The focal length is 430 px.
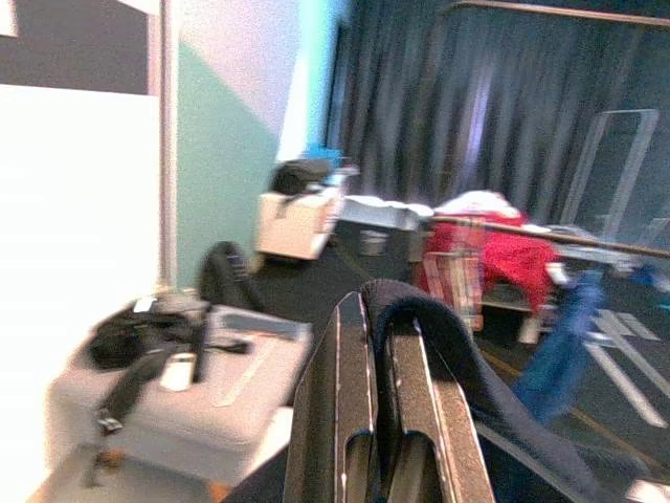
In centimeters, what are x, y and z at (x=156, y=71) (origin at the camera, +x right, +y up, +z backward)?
(-50.4, 49.6, -117.2)

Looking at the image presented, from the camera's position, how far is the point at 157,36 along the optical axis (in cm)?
113.9

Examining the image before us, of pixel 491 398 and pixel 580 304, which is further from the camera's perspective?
pixel 580 304

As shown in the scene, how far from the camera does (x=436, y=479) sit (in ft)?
0.20

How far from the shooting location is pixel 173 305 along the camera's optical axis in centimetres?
105.0

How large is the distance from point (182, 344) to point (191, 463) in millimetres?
278

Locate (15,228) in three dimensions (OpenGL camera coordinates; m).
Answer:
(-0.624, 0.043, -0.818)

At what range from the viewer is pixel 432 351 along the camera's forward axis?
80 mm

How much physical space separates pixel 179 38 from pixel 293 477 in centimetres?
143.9

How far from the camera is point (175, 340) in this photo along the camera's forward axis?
105.4 centimetres

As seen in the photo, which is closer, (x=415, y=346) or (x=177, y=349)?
(x=415, y=346)

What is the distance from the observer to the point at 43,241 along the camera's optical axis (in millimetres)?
885

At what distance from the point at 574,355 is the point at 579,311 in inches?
3.77

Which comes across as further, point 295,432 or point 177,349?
point 177,349

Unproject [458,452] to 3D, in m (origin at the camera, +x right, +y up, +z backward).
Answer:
(0.018, -0.030, -0.063)

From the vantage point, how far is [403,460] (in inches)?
2.64

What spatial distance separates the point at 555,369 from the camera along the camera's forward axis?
0.92 meters

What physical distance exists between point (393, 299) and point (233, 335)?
1.16m

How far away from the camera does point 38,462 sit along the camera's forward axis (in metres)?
0.94

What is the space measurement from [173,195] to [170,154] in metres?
0.13

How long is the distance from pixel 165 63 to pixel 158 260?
57.7 cm
